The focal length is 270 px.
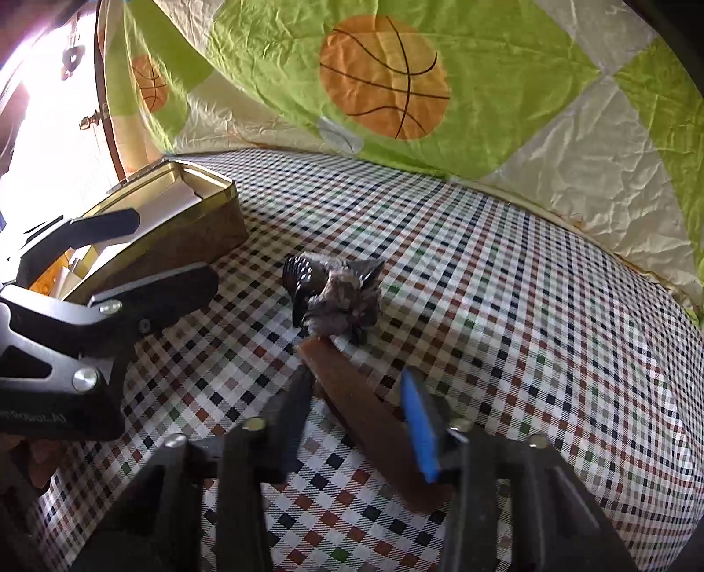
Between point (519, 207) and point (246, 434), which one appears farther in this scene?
point (519, 207)

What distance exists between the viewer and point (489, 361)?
0.142 meters

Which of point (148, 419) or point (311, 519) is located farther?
point (148, 419)

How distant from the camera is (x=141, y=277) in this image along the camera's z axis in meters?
0.146

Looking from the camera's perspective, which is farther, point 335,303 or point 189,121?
point 189,121

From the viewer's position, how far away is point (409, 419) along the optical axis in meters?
0.092

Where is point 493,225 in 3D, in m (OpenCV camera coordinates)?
(0.139, -0.078, 0.239)

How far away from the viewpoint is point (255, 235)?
0.715 ft

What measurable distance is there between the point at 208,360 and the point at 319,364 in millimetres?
75

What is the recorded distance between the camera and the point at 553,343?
148mm

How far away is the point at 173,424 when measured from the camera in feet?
0.359

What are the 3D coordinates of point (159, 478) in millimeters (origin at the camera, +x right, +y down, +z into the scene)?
(-53, 47, 47)

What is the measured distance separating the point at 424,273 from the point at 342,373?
0.363 ft

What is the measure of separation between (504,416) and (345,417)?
87 mm

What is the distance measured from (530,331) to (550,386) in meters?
0.042

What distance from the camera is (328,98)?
10.24 inches

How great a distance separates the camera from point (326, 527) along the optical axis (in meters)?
0.085

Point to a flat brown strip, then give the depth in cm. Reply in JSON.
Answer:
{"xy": [374, 414], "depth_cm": 9.9}
